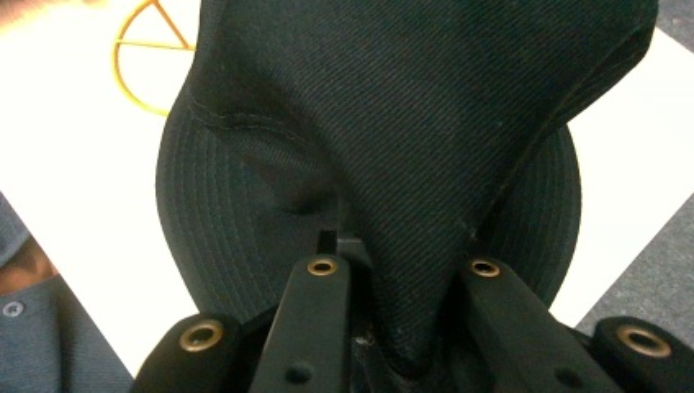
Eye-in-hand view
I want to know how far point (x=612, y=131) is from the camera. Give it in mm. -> around 352 mm
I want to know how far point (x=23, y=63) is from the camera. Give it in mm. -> around 384 mm
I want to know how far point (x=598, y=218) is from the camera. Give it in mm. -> around 332 mm
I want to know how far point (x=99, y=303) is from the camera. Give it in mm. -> around 324 mm
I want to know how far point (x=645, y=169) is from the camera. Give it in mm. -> around 342 mm
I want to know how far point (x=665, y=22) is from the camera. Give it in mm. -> around 1083 mm
